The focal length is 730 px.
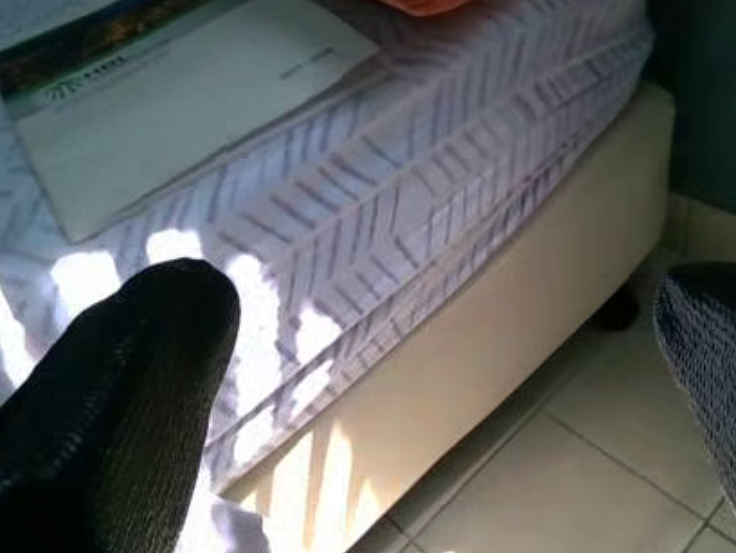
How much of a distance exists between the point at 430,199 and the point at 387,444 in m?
0.22

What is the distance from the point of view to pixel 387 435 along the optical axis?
1.936 ft

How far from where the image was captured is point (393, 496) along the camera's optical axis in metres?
0.66

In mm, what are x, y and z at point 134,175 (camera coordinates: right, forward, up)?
(-130, 409, 56)

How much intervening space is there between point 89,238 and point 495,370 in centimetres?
40.5

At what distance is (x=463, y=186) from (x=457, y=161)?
2.1 cm

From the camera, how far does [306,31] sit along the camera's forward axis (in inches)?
18.19

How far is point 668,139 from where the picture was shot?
2.315 feet

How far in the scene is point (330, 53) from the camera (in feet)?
1.44

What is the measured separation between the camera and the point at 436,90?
1.471ft

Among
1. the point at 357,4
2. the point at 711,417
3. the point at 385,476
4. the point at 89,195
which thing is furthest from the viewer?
the point at 385,476

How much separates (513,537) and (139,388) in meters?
0.72

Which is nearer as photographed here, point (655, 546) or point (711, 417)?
point (711, 417)

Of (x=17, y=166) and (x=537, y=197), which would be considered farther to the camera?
(x=537, y=197)

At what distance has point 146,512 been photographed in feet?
0.24

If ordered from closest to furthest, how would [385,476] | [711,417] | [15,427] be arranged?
[15,427], [711,417], [385,476]

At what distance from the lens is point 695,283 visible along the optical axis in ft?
0.30

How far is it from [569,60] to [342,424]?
31.4 centimetres

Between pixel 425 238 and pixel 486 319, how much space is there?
14.5 cm

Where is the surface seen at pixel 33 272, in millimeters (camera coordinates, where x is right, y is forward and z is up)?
(-170, 378, 2)

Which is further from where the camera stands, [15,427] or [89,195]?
[89,195]

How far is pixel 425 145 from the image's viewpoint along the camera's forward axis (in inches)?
18.05

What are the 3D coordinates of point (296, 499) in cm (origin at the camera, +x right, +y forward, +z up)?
(-5.3, 55.1, -16.5)
